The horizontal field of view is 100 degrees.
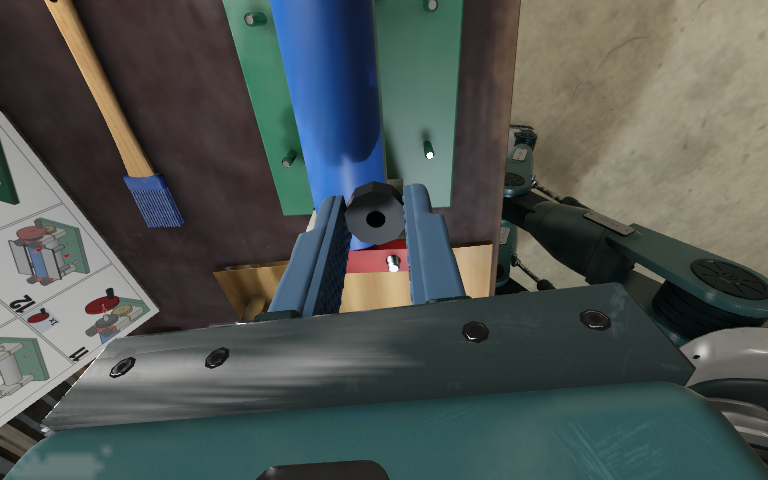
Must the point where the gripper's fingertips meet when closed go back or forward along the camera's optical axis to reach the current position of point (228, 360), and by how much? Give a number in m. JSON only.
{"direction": "back", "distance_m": 0.089}

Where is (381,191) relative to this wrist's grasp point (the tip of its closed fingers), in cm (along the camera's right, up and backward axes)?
(0.2, 0.6, 1.5)

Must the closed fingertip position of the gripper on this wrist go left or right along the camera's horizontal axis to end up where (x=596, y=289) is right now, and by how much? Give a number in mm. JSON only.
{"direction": "right", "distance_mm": 44}

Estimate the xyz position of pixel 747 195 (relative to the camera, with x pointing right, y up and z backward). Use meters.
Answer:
(1.430, 0.175, -1.266)

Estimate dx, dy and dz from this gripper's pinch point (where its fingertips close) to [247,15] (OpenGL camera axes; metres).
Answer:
(-0.086, 0.132, -0.058)

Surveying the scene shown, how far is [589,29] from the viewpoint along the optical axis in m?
0.96

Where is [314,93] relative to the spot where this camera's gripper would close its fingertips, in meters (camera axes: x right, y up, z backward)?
(-0.030, 0.056, -0.003)

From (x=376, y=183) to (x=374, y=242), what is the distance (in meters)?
0.03

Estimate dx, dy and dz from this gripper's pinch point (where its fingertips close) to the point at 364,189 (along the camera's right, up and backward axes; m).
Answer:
(-0.005, 0.007, 0.012)

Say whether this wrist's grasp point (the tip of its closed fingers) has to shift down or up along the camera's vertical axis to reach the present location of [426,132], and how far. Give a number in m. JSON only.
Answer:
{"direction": "up", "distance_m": 0.078}

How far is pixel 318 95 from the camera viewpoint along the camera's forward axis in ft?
0.51

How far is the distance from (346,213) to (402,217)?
0.03m

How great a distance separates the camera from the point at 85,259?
1.159ft

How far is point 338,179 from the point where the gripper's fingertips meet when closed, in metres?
0.04

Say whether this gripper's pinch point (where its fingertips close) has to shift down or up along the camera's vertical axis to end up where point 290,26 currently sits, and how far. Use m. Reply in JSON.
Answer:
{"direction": "up", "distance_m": 0.079}

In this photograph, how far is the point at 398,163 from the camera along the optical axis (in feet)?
0.97

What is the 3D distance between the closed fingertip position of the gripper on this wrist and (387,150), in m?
0.15

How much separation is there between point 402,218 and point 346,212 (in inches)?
0.98

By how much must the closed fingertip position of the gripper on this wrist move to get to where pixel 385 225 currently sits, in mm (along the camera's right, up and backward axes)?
(4, -8, 7)

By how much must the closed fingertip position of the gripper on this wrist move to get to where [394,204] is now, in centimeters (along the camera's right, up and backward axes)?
(0.8, 0.0, 1.3)
